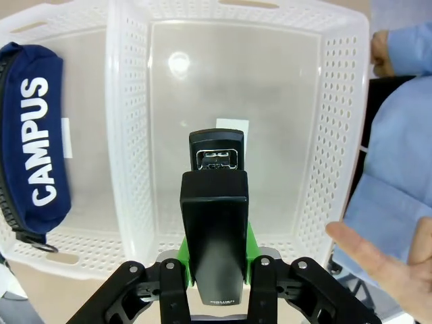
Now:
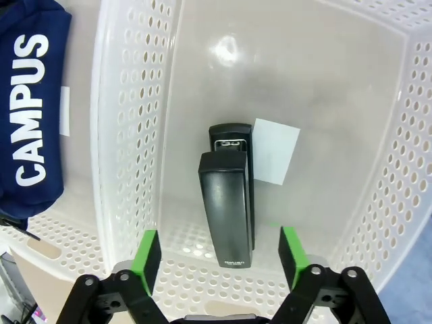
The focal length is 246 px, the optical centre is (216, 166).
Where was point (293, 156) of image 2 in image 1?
[248, 141]
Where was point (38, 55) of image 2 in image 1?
[40, 95]
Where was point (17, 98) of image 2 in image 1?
[27, 131]
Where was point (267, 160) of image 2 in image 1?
hidden
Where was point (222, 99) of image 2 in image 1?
[190, 109]
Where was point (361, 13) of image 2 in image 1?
[281, 27]
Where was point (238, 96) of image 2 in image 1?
[201, 105]
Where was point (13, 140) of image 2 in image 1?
[27, 168]
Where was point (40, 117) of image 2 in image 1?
[47, 145]
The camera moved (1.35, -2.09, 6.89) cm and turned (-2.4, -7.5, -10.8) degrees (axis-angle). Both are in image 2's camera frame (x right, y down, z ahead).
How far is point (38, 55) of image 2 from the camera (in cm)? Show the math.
Match in image 1: (40, 95)
Lens distortion: too large to triangulate
Estimated depth ≈ 16.1 cm
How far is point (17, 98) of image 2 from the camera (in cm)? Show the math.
Match in image 1: (27, 131)
Lens distortion: too large to triangulate
Estimated depth ≈ 16.3 cm
